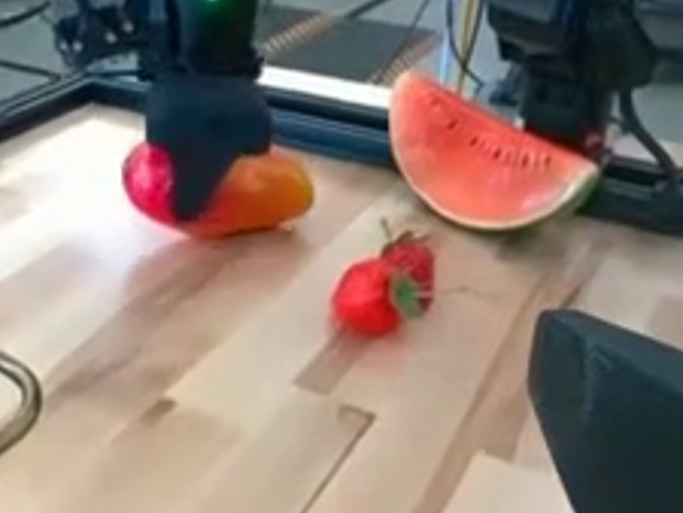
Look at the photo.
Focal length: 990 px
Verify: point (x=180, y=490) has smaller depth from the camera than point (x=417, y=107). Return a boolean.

true

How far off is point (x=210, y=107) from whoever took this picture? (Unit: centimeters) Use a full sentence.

Point (x=210, y=107) is at a depth of 51.4 cm.

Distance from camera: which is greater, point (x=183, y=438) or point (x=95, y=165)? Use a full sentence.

Of point (x=183, y=438) and point (x=95, y=165), the one sitting further away is point (x=95, y=165).

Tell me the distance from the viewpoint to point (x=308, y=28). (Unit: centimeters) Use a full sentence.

From the viewpoint of this photo, point (x=308, y=28) is 365.1 cm away.

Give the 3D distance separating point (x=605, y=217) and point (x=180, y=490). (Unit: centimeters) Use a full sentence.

The distance separating point (x=605, y=217) and point (x=180, y=490) is roughly 38.4 cm.

